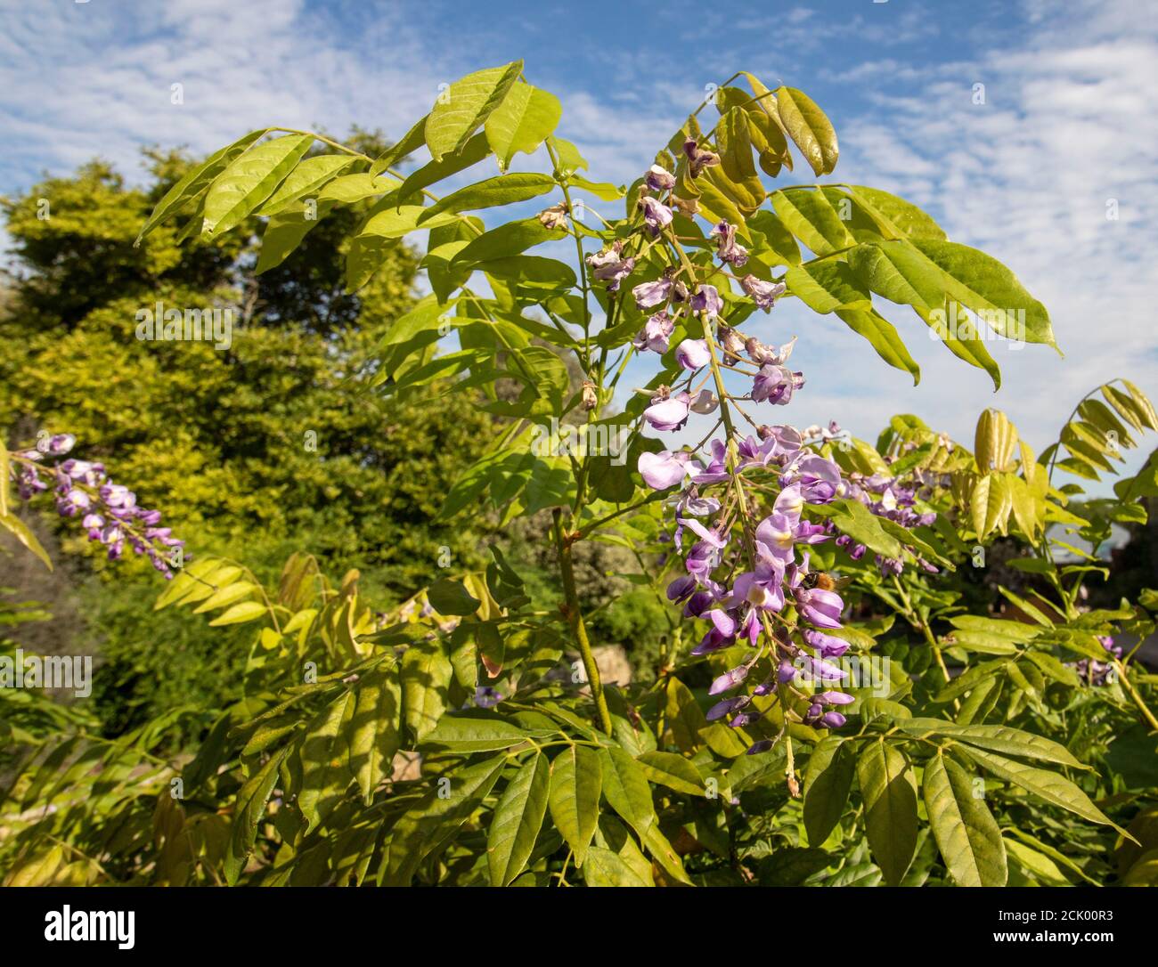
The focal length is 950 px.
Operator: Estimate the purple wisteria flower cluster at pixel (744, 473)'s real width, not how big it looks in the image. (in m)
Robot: Somewhere near 0.091m.
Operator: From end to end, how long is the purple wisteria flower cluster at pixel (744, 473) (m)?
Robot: 0.204m.
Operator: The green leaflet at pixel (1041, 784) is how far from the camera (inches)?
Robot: It's about 12.6in away.
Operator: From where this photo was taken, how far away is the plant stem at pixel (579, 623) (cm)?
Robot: Roughly 40.2cm from the viewpoint.
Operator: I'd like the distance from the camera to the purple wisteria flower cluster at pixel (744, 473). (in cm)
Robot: Its depth is about 34.7cm.
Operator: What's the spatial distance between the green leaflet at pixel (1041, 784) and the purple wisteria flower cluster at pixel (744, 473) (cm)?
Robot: They're about 14.4cm apart.
